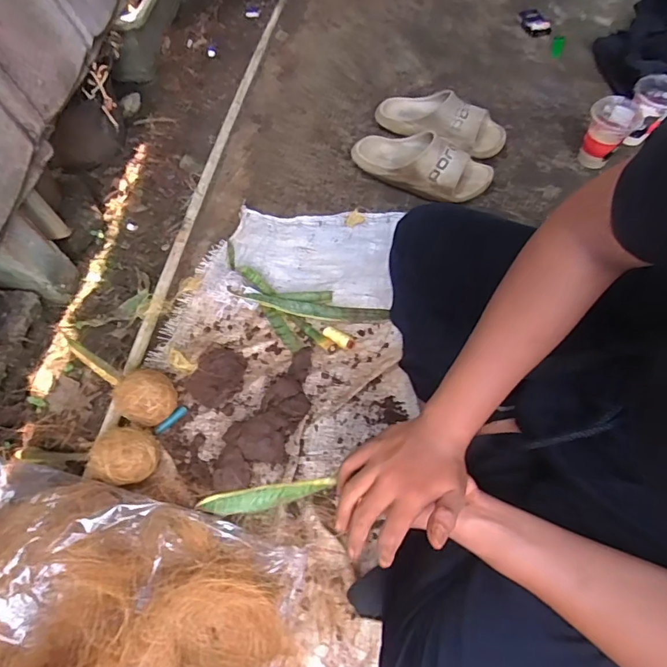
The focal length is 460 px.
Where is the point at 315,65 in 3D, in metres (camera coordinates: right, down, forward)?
(-0.048, -0.711, 1.220)

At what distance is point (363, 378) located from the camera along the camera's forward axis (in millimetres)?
753

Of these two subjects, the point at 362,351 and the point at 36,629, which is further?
the point at 362,351

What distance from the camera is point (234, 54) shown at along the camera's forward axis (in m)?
1.250

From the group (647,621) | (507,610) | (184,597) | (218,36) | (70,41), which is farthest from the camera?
(218,36)

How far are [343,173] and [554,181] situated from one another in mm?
456

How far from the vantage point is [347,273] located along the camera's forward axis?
0.874m

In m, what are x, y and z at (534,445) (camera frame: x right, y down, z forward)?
(0.219, 0.122, 0.501)

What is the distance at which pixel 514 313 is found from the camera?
42.7 centimetres

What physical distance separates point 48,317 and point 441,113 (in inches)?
34.76

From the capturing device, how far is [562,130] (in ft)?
3.566

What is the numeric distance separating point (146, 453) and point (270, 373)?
22.2 cm

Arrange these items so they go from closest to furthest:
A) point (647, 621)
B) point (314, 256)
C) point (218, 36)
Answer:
point (647, 621), point (314, 256), point (218, 36)

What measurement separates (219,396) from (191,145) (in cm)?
63.9

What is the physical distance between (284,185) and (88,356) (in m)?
0.538

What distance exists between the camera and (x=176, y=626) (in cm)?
50.9

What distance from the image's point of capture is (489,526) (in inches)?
17.03

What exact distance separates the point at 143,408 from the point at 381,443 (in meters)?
0.404

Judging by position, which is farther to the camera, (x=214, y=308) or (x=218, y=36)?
(x=218, y=36)

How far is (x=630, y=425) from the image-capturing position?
0.436 m

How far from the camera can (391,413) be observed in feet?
2.393

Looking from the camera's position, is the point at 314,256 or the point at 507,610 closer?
the point at 507,610

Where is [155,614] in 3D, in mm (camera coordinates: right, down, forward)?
(-195, 306, 503)
